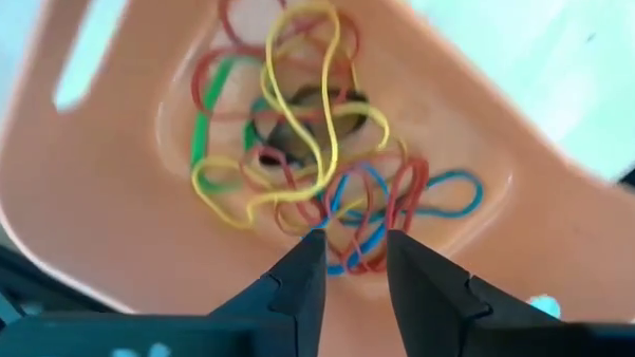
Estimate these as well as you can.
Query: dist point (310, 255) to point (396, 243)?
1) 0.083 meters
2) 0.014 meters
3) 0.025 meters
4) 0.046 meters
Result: 3) 0.025 meters
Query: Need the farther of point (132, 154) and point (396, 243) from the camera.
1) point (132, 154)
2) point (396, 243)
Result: 1) point (132, 154)
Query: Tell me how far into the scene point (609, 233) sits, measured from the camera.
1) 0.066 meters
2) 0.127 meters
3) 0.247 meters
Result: 2) 0.127 meters
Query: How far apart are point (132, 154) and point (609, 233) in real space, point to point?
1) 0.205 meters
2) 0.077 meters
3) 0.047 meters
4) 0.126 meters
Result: 1) 0.205 meters
